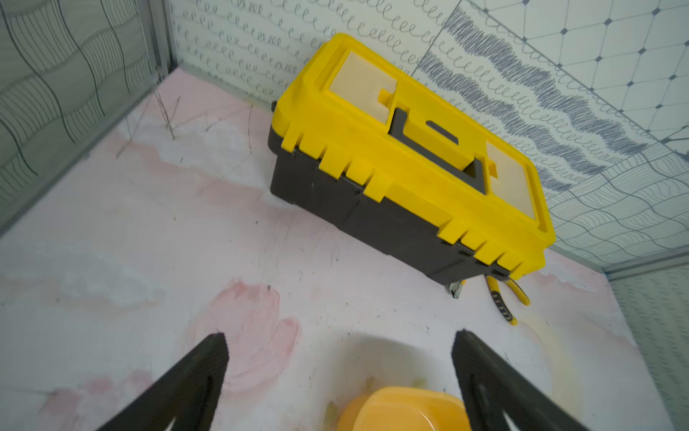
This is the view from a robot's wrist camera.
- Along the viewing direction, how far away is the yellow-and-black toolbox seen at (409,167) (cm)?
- 24.3 cm.
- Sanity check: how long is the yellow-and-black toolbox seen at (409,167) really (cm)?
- 32.6 cm.
